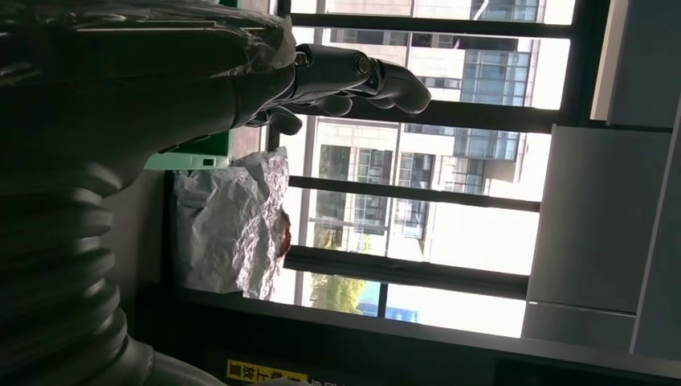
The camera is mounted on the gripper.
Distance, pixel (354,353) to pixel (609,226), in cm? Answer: 157.7
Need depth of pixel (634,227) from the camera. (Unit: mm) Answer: 1417
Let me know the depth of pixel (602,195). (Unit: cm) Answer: 142.9
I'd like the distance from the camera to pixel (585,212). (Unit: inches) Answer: 57.0
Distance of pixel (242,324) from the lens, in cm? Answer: 33.5
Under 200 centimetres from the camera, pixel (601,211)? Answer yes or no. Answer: Yes
